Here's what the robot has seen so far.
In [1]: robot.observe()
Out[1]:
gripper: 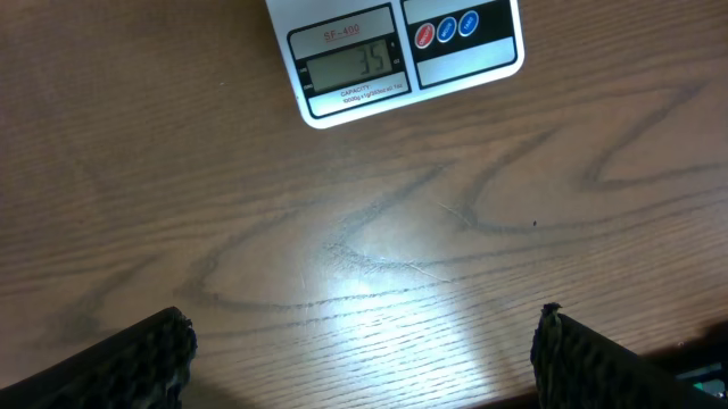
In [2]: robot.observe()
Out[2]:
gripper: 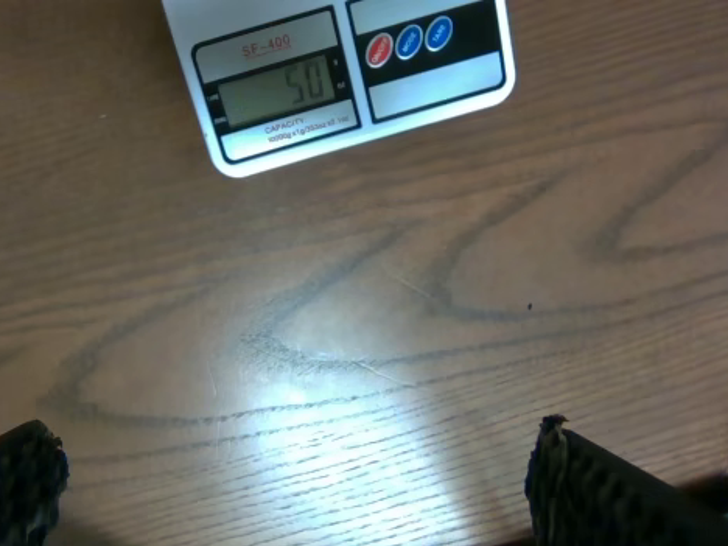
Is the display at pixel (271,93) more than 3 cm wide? no
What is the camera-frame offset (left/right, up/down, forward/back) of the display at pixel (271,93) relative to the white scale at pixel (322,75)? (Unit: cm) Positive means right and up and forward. [-2.4, -0.8, +0.1]
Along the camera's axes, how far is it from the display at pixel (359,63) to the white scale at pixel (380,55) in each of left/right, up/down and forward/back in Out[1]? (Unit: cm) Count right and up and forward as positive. [+1.3, +0.5, +0.0]
